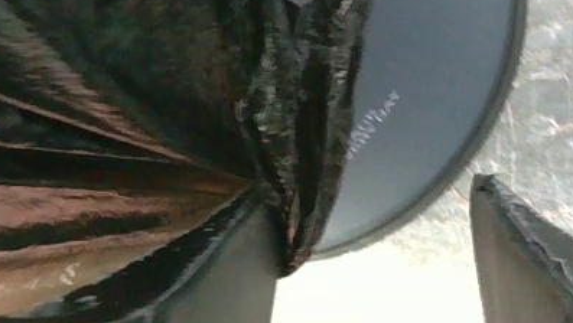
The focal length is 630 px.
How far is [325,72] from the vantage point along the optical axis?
0.383 feet

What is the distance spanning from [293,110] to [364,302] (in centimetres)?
17.4

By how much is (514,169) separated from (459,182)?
0.023 m

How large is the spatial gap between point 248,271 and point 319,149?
0.028m

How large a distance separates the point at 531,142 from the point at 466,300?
0.070 m

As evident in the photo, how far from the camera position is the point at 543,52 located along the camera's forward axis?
0.244 m

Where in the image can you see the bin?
(423, 31)

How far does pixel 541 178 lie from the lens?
24.0 cm

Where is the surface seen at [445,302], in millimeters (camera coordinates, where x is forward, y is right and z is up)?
(256, 66, -58)

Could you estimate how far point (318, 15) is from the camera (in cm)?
11.4

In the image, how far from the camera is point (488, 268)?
12.0 centimetres

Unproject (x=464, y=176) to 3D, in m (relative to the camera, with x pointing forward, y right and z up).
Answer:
(0.255, 0.075, -0.006)

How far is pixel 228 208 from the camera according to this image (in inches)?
4.84

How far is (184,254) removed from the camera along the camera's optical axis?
3.93 inches

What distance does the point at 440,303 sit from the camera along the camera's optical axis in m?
0.257
